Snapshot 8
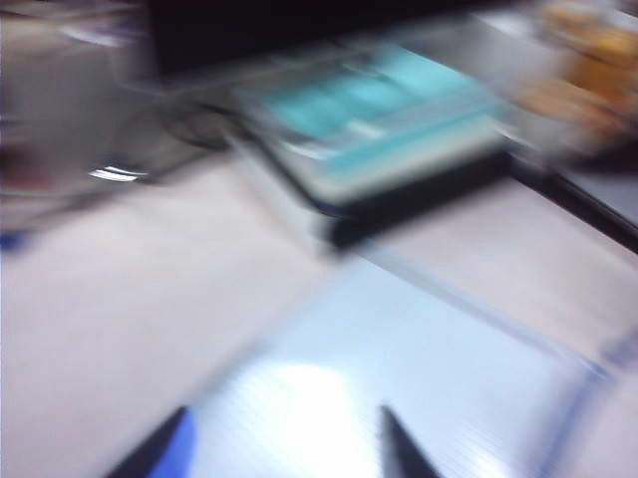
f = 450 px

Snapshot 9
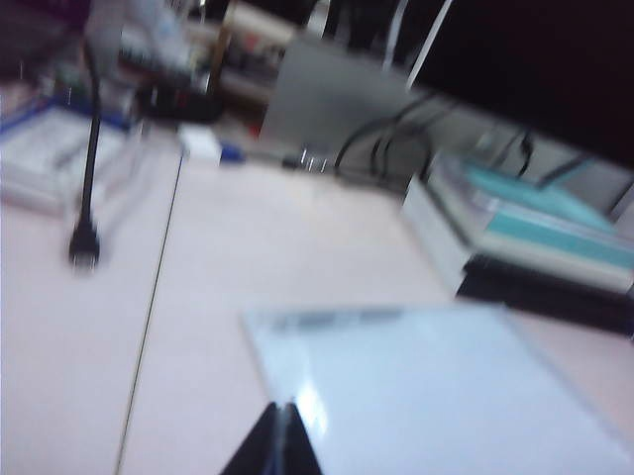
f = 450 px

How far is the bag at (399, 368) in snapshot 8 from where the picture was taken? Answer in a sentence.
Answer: The range from the camera to the bag at (399, 368) in snapshot 8 is 0.374m.
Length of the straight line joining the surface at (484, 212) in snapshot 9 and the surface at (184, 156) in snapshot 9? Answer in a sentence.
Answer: Between the surface at (484, 212) in snapshot 9 and the surface at (184, 156) in snapshot 9, the distance is 0.367m.
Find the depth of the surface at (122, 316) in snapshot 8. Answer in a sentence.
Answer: From the look of it, the surface at (122, 316) in snapshot 8 is 0.412m from the camera.
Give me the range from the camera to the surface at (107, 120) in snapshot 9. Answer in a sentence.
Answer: The camera is separated from the surface at (107, 120) in snapshot 9 by 0.501m.
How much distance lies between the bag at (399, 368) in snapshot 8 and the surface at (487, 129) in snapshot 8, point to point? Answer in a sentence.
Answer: A string stretched from the bag at (399, 368) in snapshot 8 to the surface at (487, 129) in snapshot 8 would measure 0.311m.
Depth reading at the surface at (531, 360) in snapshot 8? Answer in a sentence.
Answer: The distance between the lens and the surface at (531, 360) in snapshot 8 is 0.382m.
